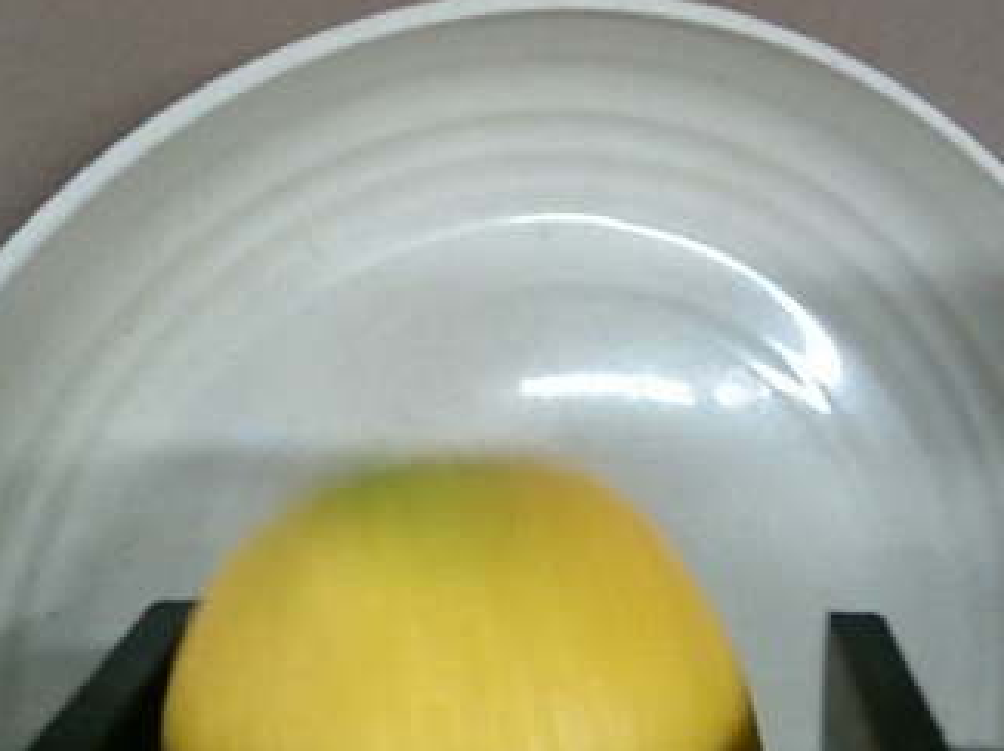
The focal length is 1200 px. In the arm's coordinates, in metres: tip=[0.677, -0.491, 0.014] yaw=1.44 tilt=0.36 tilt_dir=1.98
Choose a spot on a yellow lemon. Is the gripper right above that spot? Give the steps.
Yellow lemon: at (461, 715)
Spot straight below the gripper: (518, 682)
Gap right in the image ~ -0.016 m
Gap up in the image ~ 0.010 m, ignoring height (the point only appears below the landing spot because of the viewpoint)
Image right, in the arm's axes = (cos(yaw), sin(yaw)) = (cos(1.44), sin(1.44)) = (0.130, 0.991)
Image up, in the arm's axes = (-sin(yaw), cos(yaw)) = (-0.991, 0.130)
Move = gap right * image right + gap up * image up = -0.016 * (0.130, 0.991) + 0.010 * (-0.991, 0.130) = (-0.012, -0.015) m
Goal = tip + move = (0.677, -0.491) + (-0.012, -0.015) = (0.665, -0.506) m
Distance to move = sqrt((-0.012)**2 + (-0.015)**2) = 0.019 m
Lined up (within 0.02 m)? 0.019 < 0.02, so yes
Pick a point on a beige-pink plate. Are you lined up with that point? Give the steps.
Beige-pink plate: at (523, 186)
Spot straight below the gripper: (518, 682)
Gap right in the image ~ 0.003 m
Gap up in the image ~ 0.069 m
Image right, in the arm's axes = (cos(yaw), sin(yaw)) = (cos(1.44), sin(1.44)) = (0.130, 0.991)
Image up, in the arm's axes = (-sin(yaw), cos(yaw)) = (-0.991, 0.130)
Move = gap right * image right + gap up * image up = 0.003 * (0.130, 0.991) + 0.069 * (-0.991, 0.130) = (-0.068, 0.012) m
Goal = tip + move = (0.677, -0.491) + (-0.068, 0.012) = (0.609, -0.479) m
Distance to move = sqrt((-0.068)**2 + 0.012**2) = 0.069 m
Lined up (within 0.02 m)? 0.069 >= 0.02, so no
